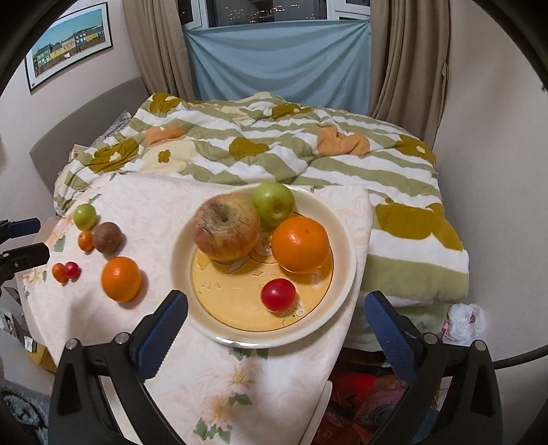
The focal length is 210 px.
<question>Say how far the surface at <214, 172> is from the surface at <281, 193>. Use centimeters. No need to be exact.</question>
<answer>52 cm</answer>
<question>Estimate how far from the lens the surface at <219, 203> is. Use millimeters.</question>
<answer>205 mm</answer>
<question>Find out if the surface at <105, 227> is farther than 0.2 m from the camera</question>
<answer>yep</answer>
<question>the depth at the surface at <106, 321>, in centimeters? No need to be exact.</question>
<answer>19 cm</answer>
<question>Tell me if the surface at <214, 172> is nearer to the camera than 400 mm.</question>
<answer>nope</answer>
